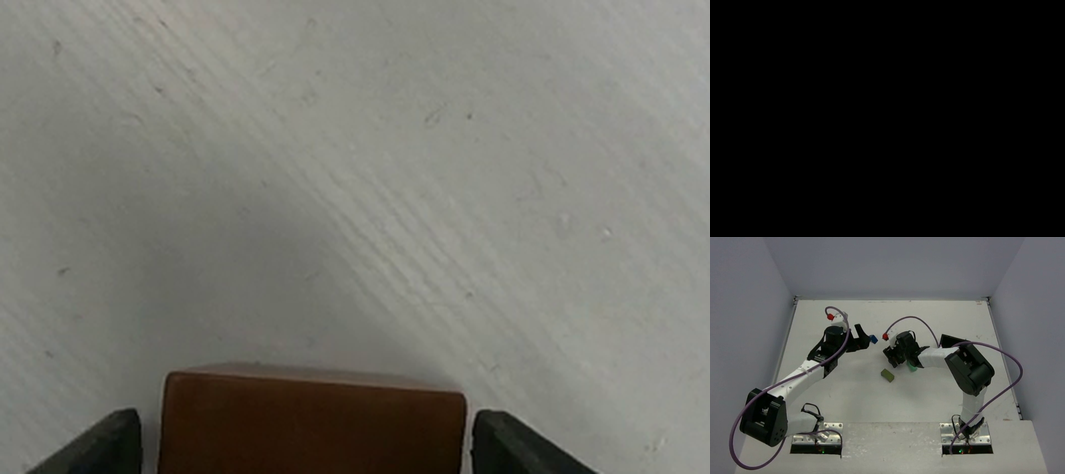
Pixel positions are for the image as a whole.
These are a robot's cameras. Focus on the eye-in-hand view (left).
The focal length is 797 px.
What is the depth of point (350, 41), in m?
0.154
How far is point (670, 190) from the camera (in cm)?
15.6
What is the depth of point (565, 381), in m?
0.157
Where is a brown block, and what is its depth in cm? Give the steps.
Pixel: (307, 469)
Edges: (159, 452), (461, 473)
Size in pixels = √((461 − 159)² + (473 − 452)²) = 303 px
Physical size ≈ 5.0 cm
Distance from the camera = focal length × physical size ÷ size in pixels = 797 × 5.0 ÷ 303 = 13.2 cm
